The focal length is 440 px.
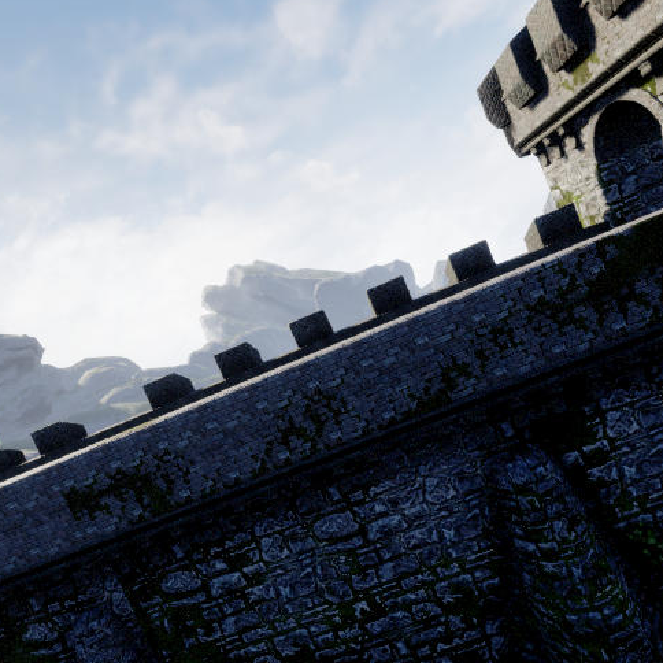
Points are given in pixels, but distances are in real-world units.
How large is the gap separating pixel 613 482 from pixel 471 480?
12.0 ft

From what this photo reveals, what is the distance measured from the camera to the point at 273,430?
1160 cm

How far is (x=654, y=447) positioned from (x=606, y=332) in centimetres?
353

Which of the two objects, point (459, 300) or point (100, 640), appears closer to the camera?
point (459, 300)

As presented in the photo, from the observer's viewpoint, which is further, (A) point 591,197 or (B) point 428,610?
(A) point 591,197

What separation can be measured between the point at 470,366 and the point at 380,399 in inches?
95.7

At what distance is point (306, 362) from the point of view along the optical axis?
37.6 ft

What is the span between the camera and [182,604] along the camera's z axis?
1254 cm

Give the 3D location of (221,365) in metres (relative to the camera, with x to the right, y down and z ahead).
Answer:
(-4.09, 1.26, 15.80)

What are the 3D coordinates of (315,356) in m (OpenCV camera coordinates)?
(-0.45, 0.69, 11.47)

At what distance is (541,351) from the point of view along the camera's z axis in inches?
448

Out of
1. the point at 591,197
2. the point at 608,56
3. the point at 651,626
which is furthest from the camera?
the point at 591,197

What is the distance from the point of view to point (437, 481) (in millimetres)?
12181

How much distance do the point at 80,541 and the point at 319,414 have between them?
311 inches

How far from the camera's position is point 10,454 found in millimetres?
16732

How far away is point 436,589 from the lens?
12.4 metres

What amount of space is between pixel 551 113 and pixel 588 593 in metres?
14.1

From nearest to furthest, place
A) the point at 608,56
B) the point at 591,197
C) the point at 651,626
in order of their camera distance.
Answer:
the point at 651,626
the point at 608,56
the point at 591,197

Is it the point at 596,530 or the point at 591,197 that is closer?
the point at 596,530

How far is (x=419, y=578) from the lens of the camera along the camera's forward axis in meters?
12.4

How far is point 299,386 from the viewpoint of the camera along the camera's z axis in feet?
37.8

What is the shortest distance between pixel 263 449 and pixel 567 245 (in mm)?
11807

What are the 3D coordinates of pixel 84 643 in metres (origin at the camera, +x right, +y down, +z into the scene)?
(-7.28, 9.18, 12.07)
